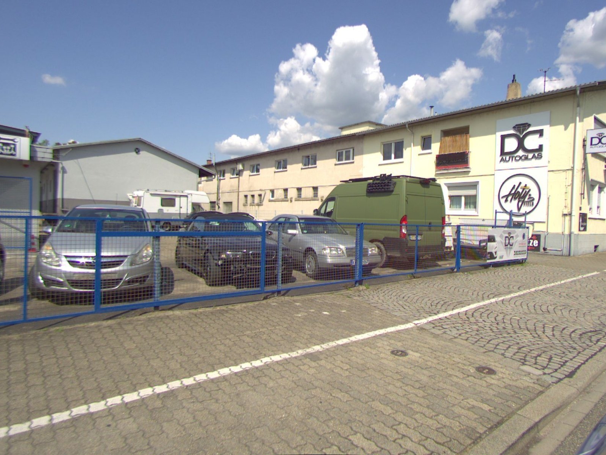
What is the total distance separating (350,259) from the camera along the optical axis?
8.26 metres

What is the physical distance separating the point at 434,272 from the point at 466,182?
12.5 metres

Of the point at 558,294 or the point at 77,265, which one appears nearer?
the point at 77,265

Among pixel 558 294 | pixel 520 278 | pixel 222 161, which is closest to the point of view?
pixel 558 294

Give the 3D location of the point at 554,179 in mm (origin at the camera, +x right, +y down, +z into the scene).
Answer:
(11691, -2140, 16942)

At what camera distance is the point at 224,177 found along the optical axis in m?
43.7

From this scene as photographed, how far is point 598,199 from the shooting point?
58.9 ft

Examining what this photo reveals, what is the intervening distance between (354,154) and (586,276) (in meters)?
18.9

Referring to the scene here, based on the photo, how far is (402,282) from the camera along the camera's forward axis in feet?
27.3

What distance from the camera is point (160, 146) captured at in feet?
108

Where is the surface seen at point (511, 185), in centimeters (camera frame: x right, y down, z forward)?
(1050, -202, 1842)

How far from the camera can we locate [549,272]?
10.6 meters

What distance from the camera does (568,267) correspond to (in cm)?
1170

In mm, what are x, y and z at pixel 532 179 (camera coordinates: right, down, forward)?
(11089, -2231, 17640)

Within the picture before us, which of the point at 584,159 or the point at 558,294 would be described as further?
the point at 584,159

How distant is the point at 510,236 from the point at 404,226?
4.42 m

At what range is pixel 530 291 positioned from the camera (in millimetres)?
7561

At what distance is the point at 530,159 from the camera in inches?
698

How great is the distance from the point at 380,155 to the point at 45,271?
22384 millimetres

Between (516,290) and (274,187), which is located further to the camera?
(274,187)

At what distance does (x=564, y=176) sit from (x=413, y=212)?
36.5ft

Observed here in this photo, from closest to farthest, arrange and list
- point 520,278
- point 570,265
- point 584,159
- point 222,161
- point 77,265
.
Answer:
point 77,265, point 520,278, point 570,265, point 584,159, point 222,161

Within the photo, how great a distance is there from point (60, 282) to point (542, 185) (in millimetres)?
19073
